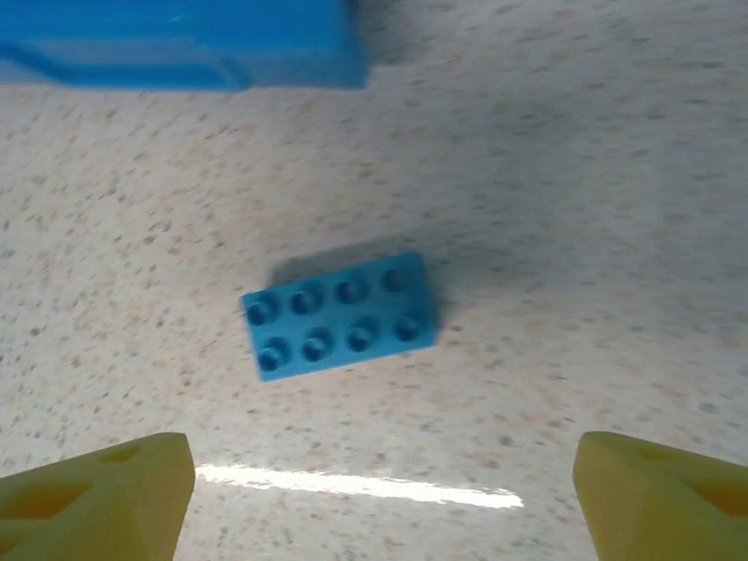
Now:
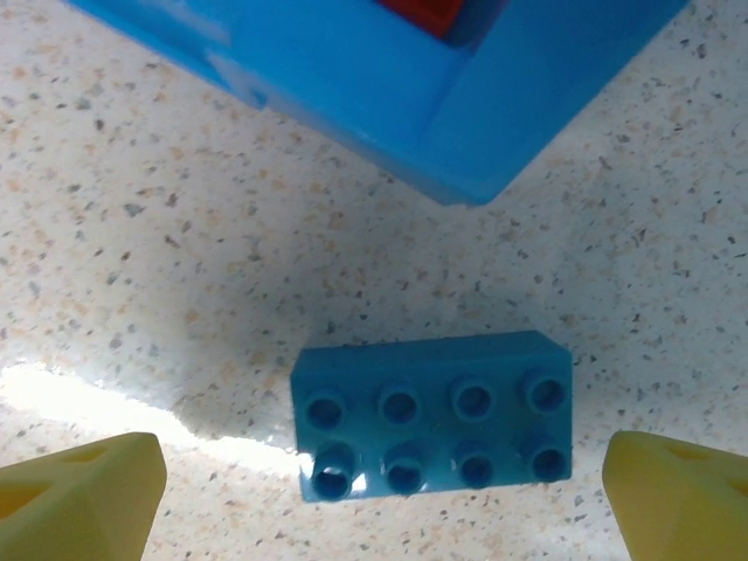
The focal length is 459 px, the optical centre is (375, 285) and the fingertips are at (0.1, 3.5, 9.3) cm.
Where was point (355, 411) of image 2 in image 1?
[276, 313]
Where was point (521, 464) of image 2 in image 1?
[391, 333]
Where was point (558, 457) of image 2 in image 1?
[415, 322]
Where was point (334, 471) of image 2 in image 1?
[271, 355]
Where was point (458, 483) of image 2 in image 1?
[351, 352]
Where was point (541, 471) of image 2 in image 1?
[405, 336]
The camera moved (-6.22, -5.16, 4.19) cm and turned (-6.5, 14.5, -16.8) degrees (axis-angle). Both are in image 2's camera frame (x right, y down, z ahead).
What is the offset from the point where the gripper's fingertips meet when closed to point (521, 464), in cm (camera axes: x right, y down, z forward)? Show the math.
Match in image 1: (391, 333)
Lens distortion: small
Without the rotation = (391, 333) rotated by (6.5, -14.5, 16.8) degrees = (268, 267)
Disparity in x = 268 − 521 = -253 px
Pixels from centre = 268 − 375 = -107 px
Depth = (focal length × move right − pixels from centre × move ahead) / disparity = (459 × (-6.22) − (-107) × 4.19) / (-253) = (-2854.98 − (-448.33)) / (-253) = -2406.65 / (-253) = 9.5 cm
Right of the camera = (x − centre x) × depth / focal length = (521 − 375) × 9.5 / 459 = 3.0 cm
Down from the camera = (y − centre y) × depth / focal length = (464 − 285) × 9.5 / 459 = 3.7 cm
Offset = (right, down, depth) − fingertips = (3.0, 3.7, 9.5) − (0.1, 3.5, 9.3) = (2.9, 0.2, 0.2) cm
Between the fingers? maybe
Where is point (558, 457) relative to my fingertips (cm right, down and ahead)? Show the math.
Match in image 1: (415, 322)
Lens distortion: small
Without the rotation = (415, 322) rotated by (6.5, -14.5, 16.8) degrees = (295, 263)
Disparity in x = 295 − 558 = -263 px
Pixels from centre = 295 − 375 = -80 px
Depth = (focal length × move right − pixels from centre × move ahead) / disparity = (459 × (-6.22) − (-80) × 4.19) / (-263) = (-2854.98 − (-335.2)) / (-263) = -2519.78 / (-263) = 9.6 cm
Right of the camera = (x − centre x) × depth / focal length = (558 − 375) × 9.6 / 459 = 3.8 cm
Down from the camera = (y − centre y) × depth / focal length = (457 − 285) × 9.6 / 459 = 3.6 cm
Offset = (right, down, depth) − fingertips = (3.8, 3.6, 9.6) − (0.1, 3.5, 9.3) = (3.7, 0.1, 0.3) cm
Between the fingers? maybe
